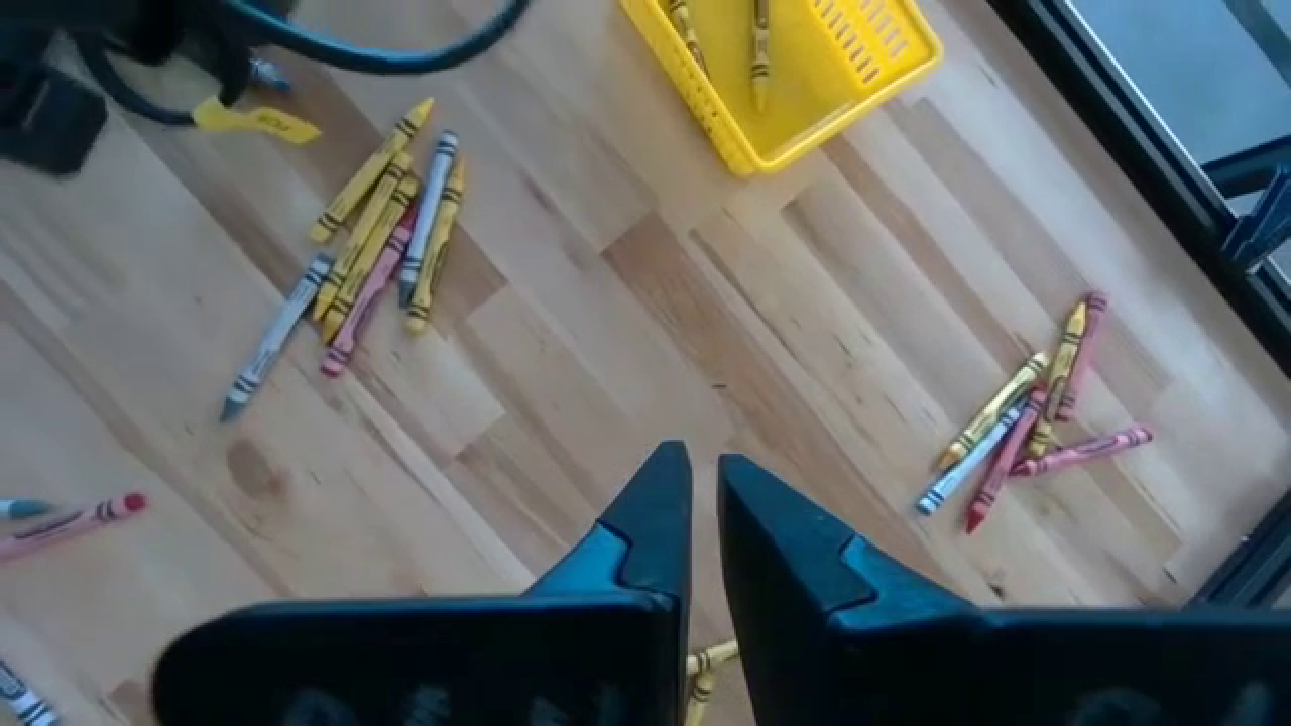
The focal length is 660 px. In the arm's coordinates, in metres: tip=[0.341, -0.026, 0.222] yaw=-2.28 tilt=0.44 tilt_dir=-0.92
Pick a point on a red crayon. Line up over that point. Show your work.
Red crayon: pixel (1096, 301)
Going straight down, the gripper lands at: (633, 429)
Gap right in the picture ≈ 0.271 m
Gap up in the picture ≈ 0.072 m
Picture right, in the arm's axes = (cos(yaw), sin(yaw)) = (cos(-2.28), sin(-2.28)) = (-0.651, -0.759)
Picture up, in the arm's axes = (-sin(yaw), cos(yaw)) = (0.759, -0.651)
Move = gap right · picture right + gap up · picture up = 0.271 · (-0.651, -0.759) + 0.072 · (0.759, -0.651) = (-0.122, -0.253) m
Goal = tip + move = (0.341, -0.026) + (-0.122, -0.253) = (0.219, -0.279) m
Length of the move = √((-0.122)² + (-0.253)²) = 0.281 m
Lined up before moving (within 0.02 m)? 0.281 ≥ 0.02, so no
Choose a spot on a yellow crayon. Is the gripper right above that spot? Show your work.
Yellow crayon: pixel (360, 182)
Going straight down, the gripper lands at: (633, 429)
Gap right in the picture ≈ -0.136 m
Gap up in the picture ≈ 0.122 m
Picture right, in the arm's axes = (cos(yaw), sin(yaw)) = (cos(-2.28), sin(-2.28)) = (-0.651, -0.759)
Picture up, in the arm's axes = (-sin(yaw), cos(yaw)) = (0.759, -0.651)
Move = gap right · picture right + gap up · picture up = -0.136 · (-0.651, -0.759) + 0.122 · (0.759, -0.651) = (0.181, 0.024) m
Goal = tip + move = (0.341, -0.026) + (0.181, 0.024) = (0.522, -0.002) m
Length of the move = √(0.181² + 0.024²) = 0.183 m
Lined up (within 0.02 m)? 0.183 ≥ 0.02, so no
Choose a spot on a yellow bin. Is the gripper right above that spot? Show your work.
Yellow bin: pixel (854, 47)
Going straight down, the gripper lands at: (633, 429)
Gap right in the picture ≈ 0.117 m
Gap up in the picture ≈ 0.205 m
Picture right, in the arm's axes = (cos(yaw), sin(yaw)) = (cos(-2.28), sin(-2.28)) = (-0.651, -0.759)
Picture up, in the arm's axes = (-sin(yaw), cos(yaw)) = (0.759, -0.651)
Move = gap right · picture right + gap up · picture up = 0.117 · (-0.651, -0.759) + 0.205 · (0.759, -0.651) = (0.079, -0.222) m
Goal = tip + move = (0.341, -0.026) + (0.079, -0.222) = (0.420, -0.248) m
Length of the move = √(0.079² + (-0.222)²) = 0.236 m
Lined up (within 0.02 m)? 0.236 ≥ 0.02, so no
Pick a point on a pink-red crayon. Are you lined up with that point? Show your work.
Pink-red crayon: pixel (128, 505)
Going straight down, the gripper lands at: (633, 429)
Gap right in the picture ≈ -0.235 m
Gap up in the picture ≈ -0.035 m
Picture right, in the arm's axes = (cos(yaw), sin(yaw)) = (cos(-2.28), sin(-2.28)) = (-0.651, -0.759)
Picture up, in the arm's axes = (-sin(yaw), cos(yaw)) = (0.759, -0.651)
Move = gap right · picture right + gap up · picture up = -0.235 · (-0.651, -0.759) + (-0.035) · (0.759, -0.651) = (0.126, 0.201) m
Goal = tip + move = (0.341, -0.026) + (0.126, 0.201) = (0.467, 0.175) m
Length of the move = √(0.126² + 0.201²) = 0.237 m
Lined up (within 0.02 m)? 0.237 ≥ 0.02, so no
